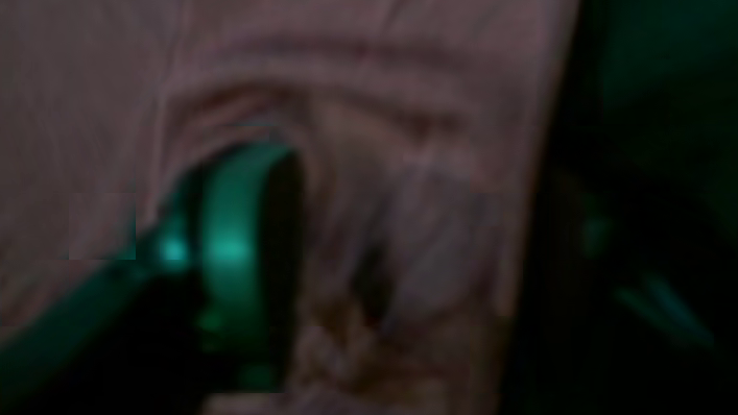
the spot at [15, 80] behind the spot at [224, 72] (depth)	3.3 in
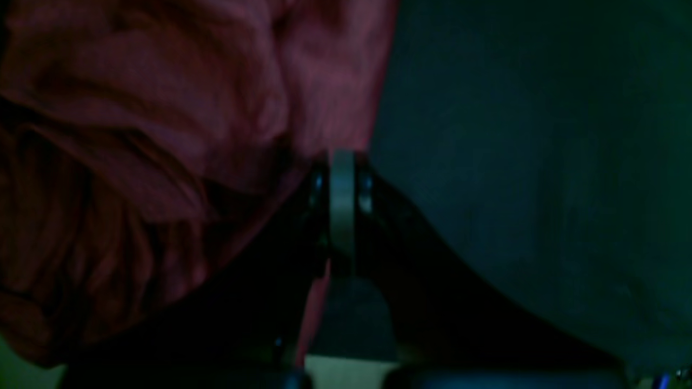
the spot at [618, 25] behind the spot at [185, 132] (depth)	2.0 in
